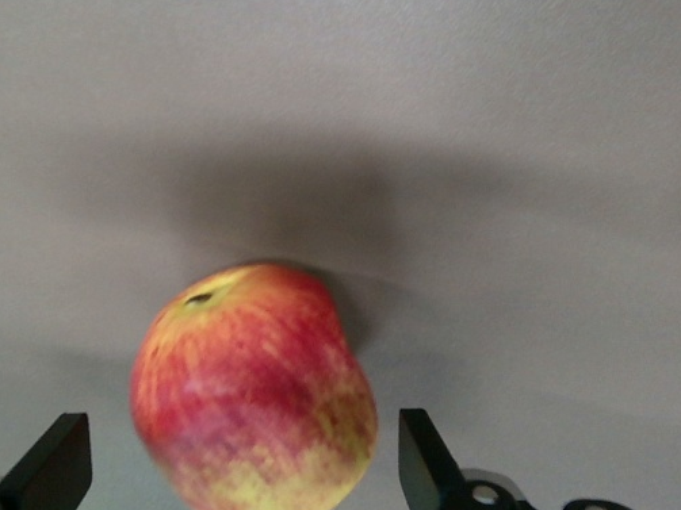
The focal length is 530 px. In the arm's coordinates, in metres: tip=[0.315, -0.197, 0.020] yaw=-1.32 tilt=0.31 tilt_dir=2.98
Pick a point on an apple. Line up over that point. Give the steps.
Apple: at (253, 405)
Going straight down, the gripper lands at: (247, 423)
Error right in the picture ≈ 0.009 m
Error up in the picture ≈ 0.034 m
Picture right, in the arm's axes = (cos(yaw), sin(yaw)) = (cos(-1.32), sin(-1.32)) = (0.248, -0.969)
Picture up, in the arm's axes = (-sin(yaw), cos(yaw)) = (0.969, 0.248)
Move = error right * picture right + error up * picture up = 0.009 * (0.248, -0.969) + 0.034 * (0.969, 0.248) = (0.035, 0.000) m
Goal = tip + move = (0.315, -0.197) + (0.035, 0.000) = (0.350, -0.197) m
Length of the move = sqrt(0.035^2 + 0.000^2) = 0.035 m
Already lined up (within 0.02 m)? 0.035 >= 0.02, so no
